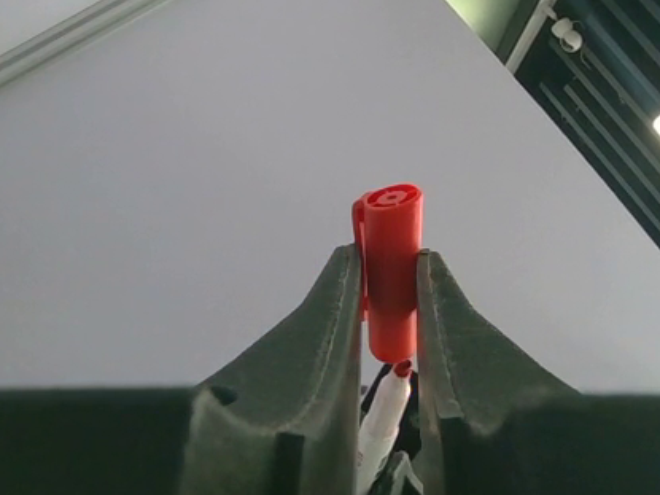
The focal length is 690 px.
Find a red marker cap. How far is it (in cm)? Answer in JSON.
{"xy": [388, 210], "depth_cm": 13.9}
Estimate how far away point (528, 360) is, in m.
0.087
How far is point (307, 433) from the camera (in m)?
0.056
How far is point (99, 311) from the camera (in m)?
0.826
